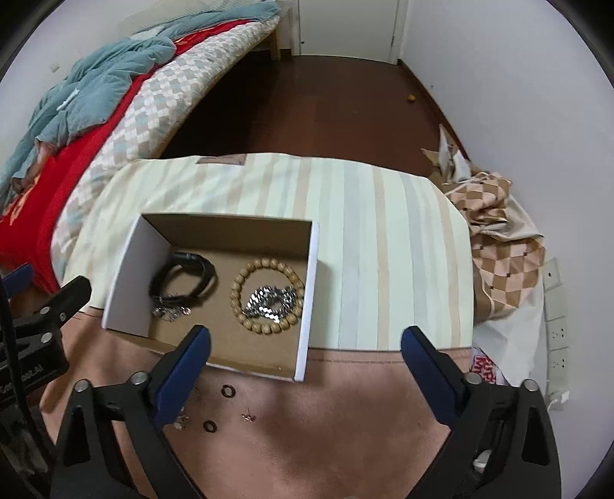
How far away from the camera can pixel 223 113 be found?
108.4 cm

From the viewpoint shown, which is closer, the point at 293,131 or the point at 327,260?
the point at 327,260

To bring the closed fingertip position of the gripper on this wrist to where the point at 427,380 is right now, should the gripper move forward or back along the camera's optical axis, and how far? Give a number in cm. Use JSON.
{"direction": "back", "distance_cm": 5.3}

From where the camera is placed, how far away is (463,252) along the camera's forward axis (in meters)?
0.237

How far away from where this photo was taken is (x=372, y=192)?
27.6cm

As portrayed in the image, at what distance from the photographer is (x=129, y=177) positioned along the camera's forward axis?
0.303m

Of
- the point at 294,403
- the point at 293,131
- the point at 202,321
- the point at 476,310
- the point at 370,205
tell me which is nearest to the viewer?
the point at 294,403

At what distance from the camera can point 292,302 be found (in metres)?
0.221

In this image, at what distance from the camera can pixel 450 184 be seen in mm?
571

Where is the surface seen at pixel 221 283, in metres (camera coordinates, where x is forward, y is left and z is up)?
(0.234, 0.086, -0.023)

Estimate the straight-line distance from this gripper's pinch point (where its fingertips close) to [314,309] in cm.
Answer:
9.6

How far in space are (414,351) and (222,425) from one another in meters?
0.196

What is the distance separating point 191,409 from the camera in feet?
0.597

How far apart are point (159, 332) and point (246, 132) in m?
1.060

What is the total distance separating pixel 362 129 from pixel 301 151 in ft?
1.153

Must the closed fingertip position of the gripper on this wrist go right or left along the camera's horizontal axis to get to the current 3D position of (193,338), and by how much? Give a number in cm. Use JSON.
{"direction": "left", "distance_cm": 4.9}

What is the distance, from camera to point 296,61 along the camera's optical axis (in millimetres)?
1405

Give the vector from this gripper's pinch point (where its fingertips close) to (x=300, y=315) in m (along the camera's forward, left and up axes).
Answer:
(0.086, 0.006, -0.015)

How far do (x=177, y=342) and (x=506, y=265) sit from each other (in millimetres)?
727

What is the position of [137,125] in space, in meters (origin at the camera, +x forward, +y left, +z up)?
(0.364, 0.378, 0.303)

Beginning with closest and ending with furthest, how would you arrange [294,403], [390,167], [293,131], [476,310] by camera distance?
[294,403], [476,310], [390,167], [293,131]

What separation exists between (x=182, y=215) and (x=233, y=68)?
1.997 meters

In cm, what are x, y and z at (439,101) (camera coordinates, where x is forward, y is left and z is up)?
(99.6, -79.8, 94.3)

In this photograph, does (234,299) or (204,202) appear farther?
(204,202)

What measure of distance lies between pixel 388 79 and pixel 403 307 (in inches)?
71.86

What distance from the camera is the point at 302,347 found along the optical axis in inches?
5.68

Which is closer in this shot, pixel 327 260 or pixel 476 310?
pixel 327 260
